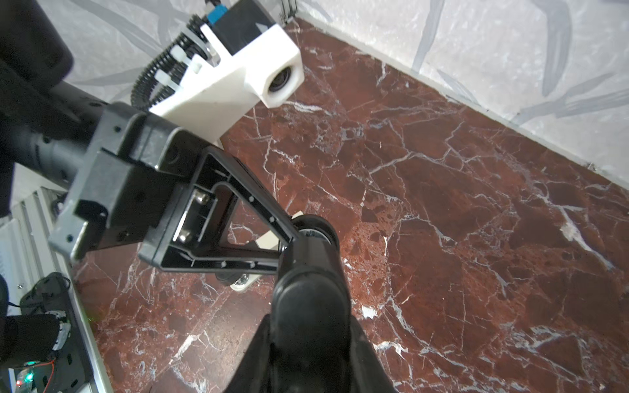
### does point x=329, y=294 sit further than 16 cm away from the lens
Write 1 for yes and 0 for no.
0

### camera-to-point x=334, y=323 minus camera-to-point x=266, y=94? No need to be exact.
Roughly -6 cm

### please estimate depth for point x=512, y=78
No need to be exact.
Roughly 35 cm

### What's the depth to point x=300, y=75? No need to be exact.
Roughly 14 cm

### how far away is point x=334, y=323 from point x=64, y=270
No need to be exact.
Roughly 57 cm

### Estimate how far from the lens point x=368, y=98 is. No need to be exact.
Roughly 44 cm

